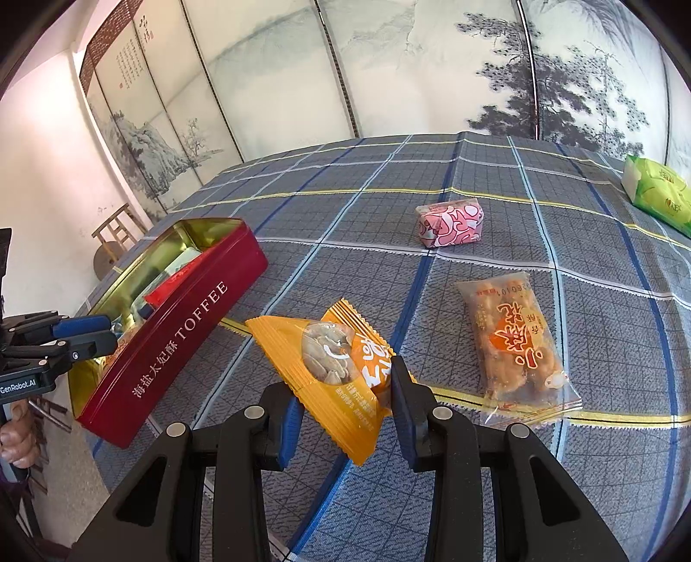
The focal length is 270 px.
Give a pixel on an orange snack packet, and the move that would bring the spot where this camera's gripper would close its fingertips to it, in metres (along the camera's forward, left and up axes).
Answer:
(333, 372), offset (-0.036, 0.006, 0.008)

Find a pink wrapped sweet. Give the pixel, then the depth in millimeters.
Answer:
(449,222), 184 millimeters

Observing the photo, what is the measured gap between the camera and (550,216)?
0.642ft

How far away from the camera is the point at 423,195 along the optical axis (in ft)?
0.888

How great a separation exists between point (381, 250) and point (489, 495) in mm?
192

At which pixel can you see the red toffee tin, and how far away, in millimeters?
(182, 342), 179 millimeters

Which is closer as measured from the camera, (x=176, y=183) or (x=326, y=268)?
(x=326, y=268)

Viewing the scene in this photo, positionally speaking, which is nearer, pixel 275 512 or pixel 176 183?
pixel 275 512

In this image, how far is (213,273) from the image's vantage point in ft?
0.641

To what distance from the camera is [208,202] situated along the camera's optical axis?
497 mm

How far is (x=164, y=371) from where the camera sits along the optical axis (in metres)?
0.167

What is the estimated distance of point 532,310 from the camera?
0.120 meters

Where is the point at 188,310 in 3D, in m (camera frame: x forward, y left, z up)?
(0.181, 0.123, -0.013)

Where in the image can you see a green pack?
(657,194)

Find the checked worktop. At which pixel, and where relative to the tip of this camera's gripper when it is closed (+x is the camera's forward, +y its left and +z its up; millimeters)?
(346,267), offset (86, 2, 57)

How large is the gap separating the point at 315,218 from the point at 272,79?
67.6cm

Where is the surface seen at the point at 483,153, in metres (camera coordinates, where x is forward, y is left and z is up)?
(0.332, -0.212, 0.216)

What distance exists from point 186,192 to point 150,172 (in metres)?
0.347

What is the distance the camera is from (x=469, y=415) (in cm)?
11.2

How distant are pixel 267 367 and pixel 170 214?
0.640 metres

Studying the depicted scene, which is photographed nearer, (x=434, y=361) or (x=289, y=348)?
(x=289, y=348)

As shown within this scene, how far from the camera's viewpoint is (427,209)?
7.59 inches
